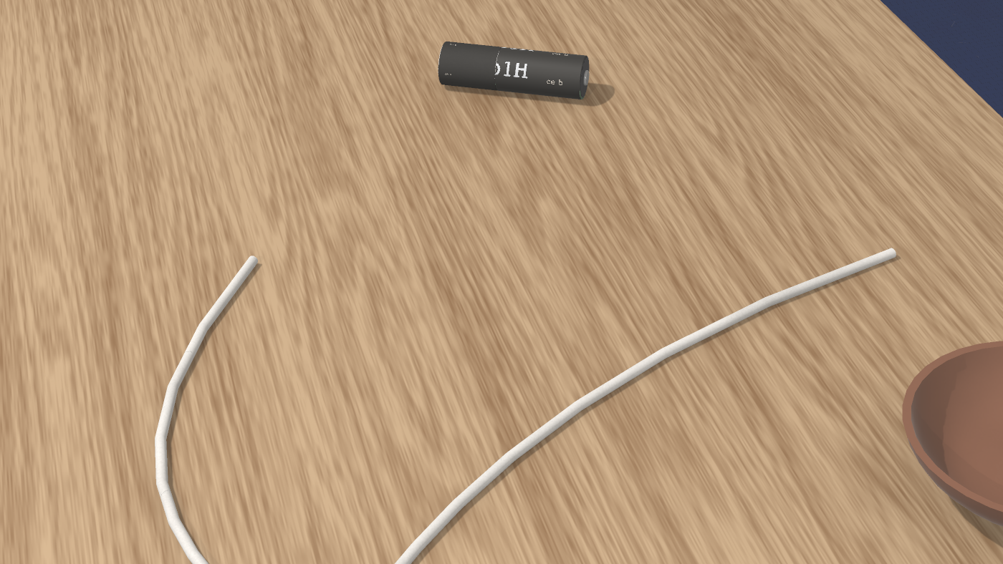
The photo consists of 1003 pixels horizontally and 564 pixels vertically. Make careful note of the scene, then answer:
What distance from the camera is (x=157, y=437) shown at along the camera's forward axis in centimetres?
60.6

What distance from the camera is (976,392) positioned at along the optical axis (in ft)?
1.98

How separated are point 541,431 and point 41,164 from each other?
0.30 meters

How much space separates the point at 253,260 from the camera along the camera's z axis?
0.69 metres

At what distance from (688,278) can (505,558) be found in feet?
0.57

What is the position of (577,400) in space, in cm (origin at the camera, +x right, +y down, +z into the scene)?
(2.8, 4.4, 61.7)

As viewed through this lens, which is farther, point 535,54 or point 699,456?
point 535,54

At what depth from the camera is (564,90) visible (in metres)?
0.79

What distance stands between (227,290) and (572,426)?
6.28 inches

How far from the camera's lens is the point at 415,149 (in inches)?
30.30

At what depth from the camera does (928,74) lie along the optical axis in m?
0.81

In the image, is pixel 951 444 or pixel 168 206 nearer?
pixel 951 444

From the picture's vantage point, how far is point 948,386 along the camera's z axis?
0.60 metres

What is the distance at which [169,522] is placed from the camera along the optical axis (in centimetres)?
57.2

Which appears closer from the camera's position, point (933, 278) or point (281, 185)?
point (933, 278)

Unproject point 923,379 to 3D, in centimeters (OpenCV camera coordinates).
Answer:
(14.8, 3.4, 59.0)

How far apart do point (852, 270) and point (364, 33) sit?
0.31 meters
